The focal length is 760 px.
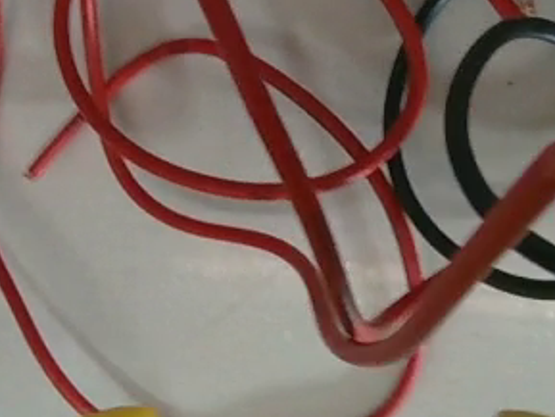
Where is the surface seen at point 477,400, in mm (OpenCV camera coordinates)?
(41, 39, 153)

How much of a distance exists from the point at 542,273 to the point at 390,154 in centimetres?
3.7

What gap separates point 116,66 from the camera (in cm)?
15.7

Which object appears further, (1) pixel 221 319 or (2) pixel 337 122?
(1) pixel 221 319

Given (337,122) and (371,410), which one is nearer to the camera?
(337,122)

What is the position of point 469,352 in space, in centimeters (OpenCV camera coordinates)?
(3.9, 2.9, 15.0)

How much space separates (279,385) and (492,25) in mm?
89

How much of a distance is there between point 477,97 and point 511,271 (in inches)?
1.35

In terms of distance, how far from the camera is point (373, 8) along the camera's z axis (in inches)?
5.32

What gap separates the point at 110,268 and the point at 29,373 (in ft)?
0.14

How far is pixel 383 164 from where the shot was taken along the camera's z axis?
143mm

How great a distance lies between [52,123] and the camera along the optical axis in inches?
6.57

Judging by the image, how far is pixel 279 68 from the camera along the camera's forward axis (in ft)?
0.48

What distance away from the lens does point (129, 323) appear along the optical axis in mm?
177

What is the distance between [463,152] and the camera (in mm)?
129

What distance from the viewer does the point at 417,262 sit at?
0.481 ft

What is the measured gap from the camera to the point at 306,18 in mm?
140

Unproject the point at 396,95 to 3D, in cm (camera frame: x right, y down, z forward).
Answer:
(2.2, -2.1, 13.7)
